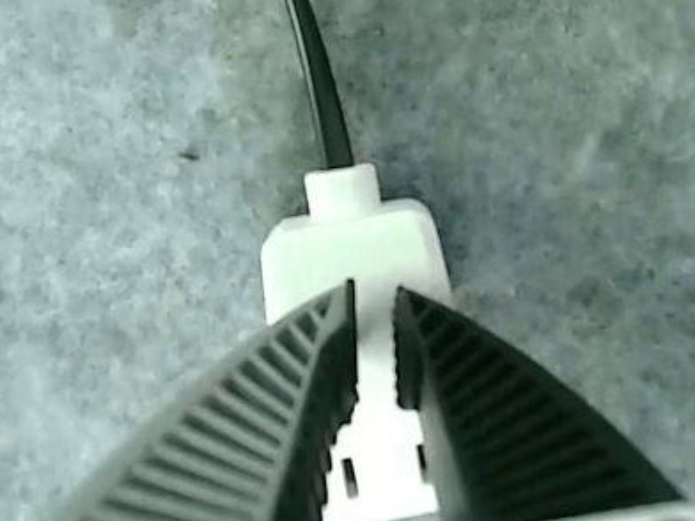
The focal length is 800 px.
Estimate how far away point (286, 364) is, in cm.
9.8
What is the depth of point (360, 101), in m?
0.126
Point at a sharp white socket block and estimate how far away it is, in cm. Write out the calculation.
Position in the image: (355, 266)
Edge pixels: (332, 171), (401, 518)
Size in pixels = sqrt((401 - 332)**2 + (518 - 171)**2) = 354 px
Physical size ~ 5.4 cm
Distance from the camera = focal length * physical size / size in pixels = 800 * 5.4 / 354 = 12.2 cm
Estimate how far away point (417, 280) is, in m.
0.119
